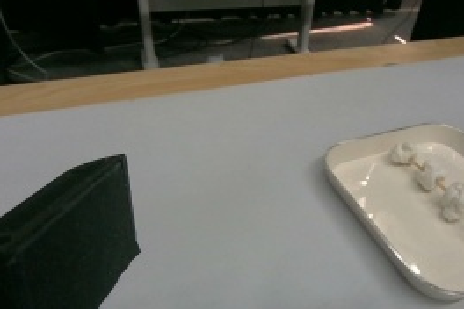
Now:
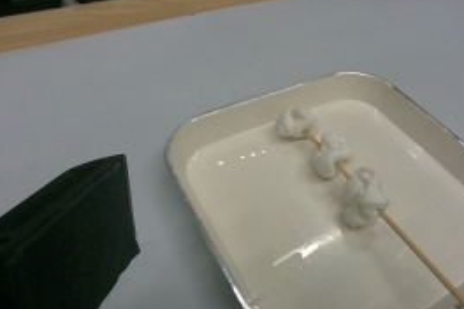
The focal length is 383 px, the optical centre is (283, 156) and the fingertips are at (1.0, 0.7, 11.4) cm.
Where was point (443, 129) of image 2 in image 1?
out of view
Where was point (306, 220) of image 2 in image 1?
[416, 215]
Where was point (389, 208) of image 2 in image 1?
out of view
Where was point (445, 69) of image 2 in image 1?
out of view
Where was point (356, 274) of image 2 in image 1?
[454, 249]
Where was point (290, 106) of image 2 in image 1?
[400, 141]
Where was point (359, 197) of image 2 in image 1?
[456, 200]
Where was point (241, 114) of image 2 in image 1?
[366, 145]
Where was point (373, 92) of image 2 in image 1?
[454, 138]
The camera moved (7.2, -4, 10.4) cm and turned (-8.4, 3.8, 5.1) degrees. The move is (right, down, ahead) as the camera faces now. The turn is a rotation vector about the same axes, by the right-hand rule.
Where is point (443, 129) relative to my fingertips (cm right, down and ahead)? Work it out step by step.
Same point in image 1: out of view, so can't triangulate
Estimated depth ~ 22.2 cm
Right of the camera = (x - centre x) * depth / focal length = (443 - 283) * 22.2 / 383 = 9.3 cm
Down from the camera = (y - centre y) * depth / focal length = (129 - 156) * 22.2 / 383 = -1.6 cm
Offset = (right, down, depth) - fingertips = (9.3, -1.6, 22.2) - (1.0, 0.7, 11.4) = (8.3, -2.3, 10.8) cm
Would the fingertips close on that exact spot? no
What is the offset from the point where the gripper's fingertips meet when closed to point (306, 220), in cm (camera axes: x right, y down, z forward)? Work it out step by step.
Same point in image 1: (416, 215)
Lens distortion: small
Without the rotation = (416, 215) rotated by (8.4, -3.8, -5.1) degrees = (389, 147)
Disparity in x = 389 - 306 = 83 px
Pixels from centre = 389 - 283 = 106 px
Depth = (focal length * move right - pixels from centre * move ahead) / disparity = (383 * 7.2 - 106 * 10.4) / 83 = (2757.6 - 1102.4) / 83 = 1655.2 / 83 = 19.9 cm
Right of the camera = (x - centre x) * depth / focal length = (306 - 283) * 19.9 / 383 = 1.2 cm
Down from the camera = (y - centre y) * depth / focal length = (220 - 156) * 19.9 / 383 = 3.3 cm
Offset = (right, down, depth) - fingertips = (1.2, 3.3, 19.9) - (1.0, 0.7, 11.4) = (0.2, 2.6, 8.5) cm
Would the fingertips close on that exact spot? no
